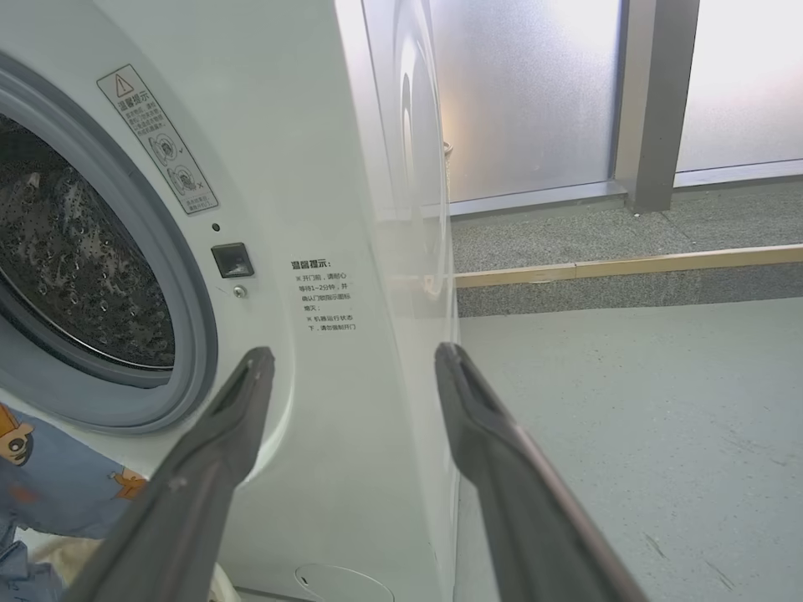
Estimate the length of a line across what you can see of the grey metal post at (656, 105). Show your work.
Real size ≈ 13.3 cm
Edge pixels: (621, 103), (684, 107)
Apparent size = √((684 − 621)² + (107 − 103)²) = 63 px
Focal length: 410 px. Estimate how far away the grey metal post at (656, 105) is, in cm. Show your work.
Distance from the camera = focal length × real size / apparent size = 410 × 13.3 / 63 = 86.6 cm
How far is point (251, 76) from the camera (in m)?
0.183
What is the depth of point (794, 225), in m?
0.805
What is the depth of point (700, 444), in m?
0.596
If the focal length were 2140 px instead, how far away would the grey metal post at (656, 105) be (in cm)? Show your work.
Distance from the camera = focal length × real size / apparent size = 2140 × 13.3 / 63 = 451.8 cm
